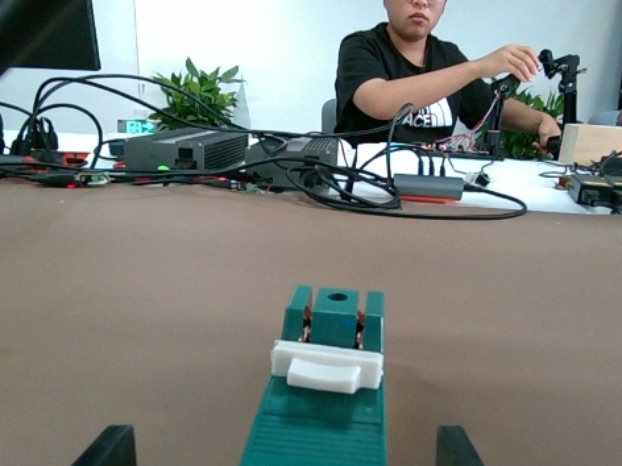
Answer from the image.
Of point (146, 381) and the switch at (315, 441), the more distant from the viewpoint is point (146, 381).
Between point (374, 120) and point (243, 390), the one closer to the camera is point (243, 390).
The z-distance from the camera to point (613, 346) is 0.288 m.
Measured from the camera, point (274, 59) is 3.754 m away.
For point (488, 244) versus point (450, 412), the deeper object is point (488, 244).
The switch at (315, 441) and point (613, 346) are 0.222 m apart.
